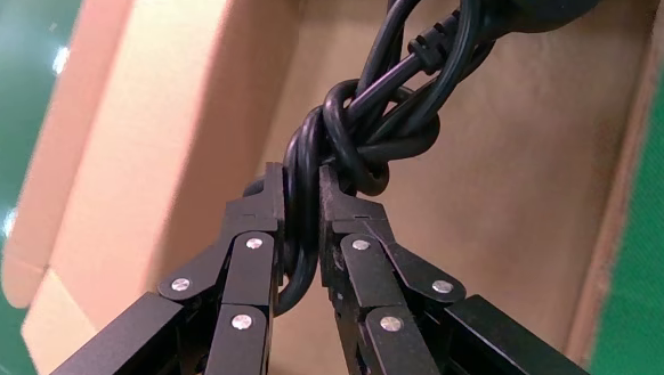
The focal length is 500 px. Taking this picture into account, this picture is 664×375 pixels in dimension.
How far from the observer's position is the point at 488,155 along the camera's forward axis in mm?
230

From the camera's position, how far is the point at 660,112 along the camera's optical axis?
209 millimetres

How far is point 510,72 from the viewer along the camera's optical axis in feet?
0.759

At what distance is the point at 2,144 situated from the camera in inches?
16.09

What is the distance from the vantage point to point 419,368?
3.51 inches

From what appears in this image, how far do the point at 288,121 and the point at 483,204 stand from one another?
0.114 metres

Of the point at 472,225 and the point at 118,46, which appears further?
the point at 118,46

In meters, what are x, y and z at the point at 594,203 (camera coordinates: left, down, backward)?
(-0.103, 0.006, -0.209)

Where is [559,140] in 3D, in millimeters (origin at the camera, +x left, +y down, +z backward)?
(-94, -20, -219)

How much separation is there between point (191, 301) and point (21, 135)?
383 mm

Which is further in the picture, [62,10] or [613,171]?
[62,10]

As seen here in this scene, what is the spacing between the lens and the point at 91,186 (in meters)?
0.309

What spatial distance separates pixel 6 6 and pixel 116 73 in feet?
0.740

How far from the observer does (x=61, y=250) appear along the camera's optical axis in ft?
1.052

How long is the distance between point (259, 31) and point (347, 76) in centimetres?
5.3

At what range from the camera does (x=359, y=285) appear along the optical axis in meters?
0.111

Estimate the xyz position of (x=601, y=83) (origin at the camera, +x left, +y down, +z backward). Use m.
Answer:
(-0.109, -0.043, -0.216)

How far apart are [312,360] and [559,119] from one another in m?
0.158

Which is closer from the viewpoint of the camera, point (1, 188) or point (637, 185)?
point (637, 185)

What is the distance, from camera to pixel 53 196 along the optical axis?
0.334m

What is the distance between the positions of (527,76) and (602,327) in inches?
4.22
